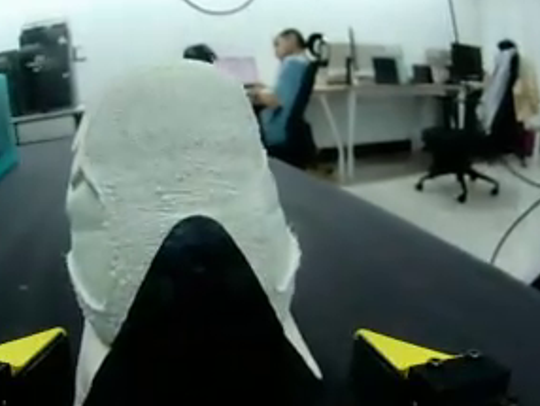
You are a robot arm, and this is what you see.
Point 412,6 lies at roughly 3.70 m from the camera.
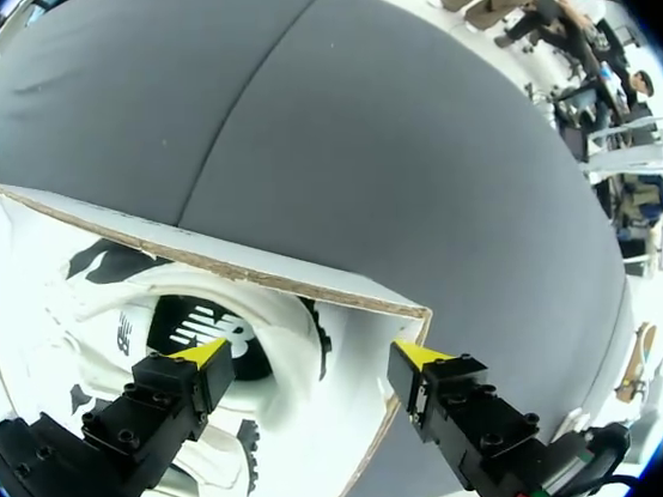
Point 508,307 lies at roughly 0.25 m from the camera.
